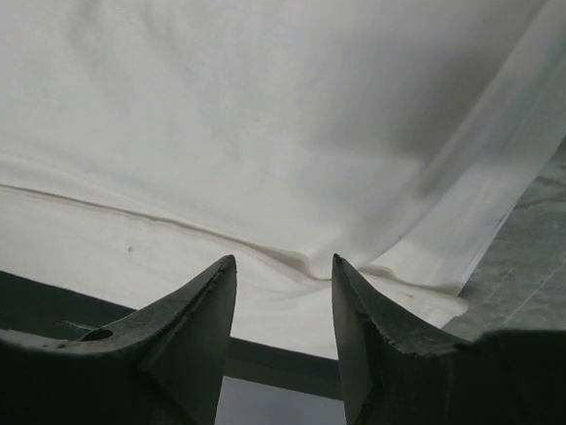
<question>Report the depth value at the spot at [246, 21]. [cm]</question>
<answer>14.6</answer>
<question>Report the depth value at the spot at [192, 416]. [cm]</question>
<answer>9.1</answer>
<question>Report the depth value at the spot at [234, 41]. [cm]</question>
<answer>15.3</answer>
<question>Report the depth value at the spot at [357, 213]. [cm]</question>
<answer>21.0</answer>
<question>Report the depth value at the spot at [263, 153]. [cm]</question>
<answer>19.2</answer>
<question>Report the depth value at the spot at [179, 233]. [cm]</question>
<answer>24.9</answer>
